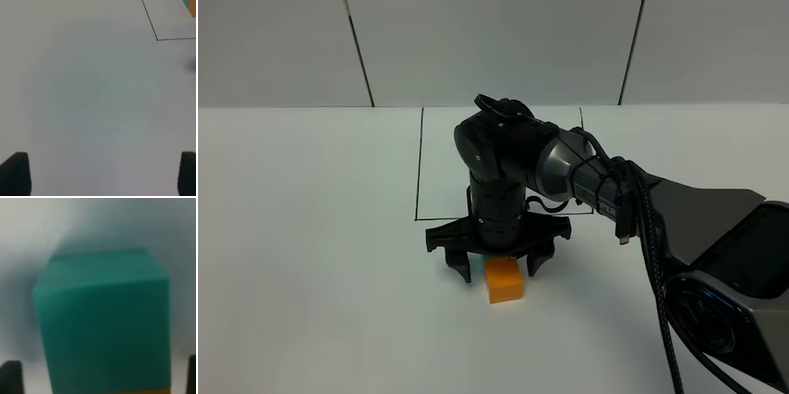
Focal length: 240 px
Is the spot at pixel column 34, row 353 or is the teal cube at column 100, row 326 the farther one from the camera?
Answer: the spot at pixel column 34, row 353
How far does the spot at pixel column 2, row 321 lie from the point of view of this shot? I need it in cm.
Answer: 14.7 cm
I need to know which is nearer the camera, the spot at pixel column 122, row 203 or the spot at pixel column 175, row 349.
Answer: the spot at pixel column 122, row 203
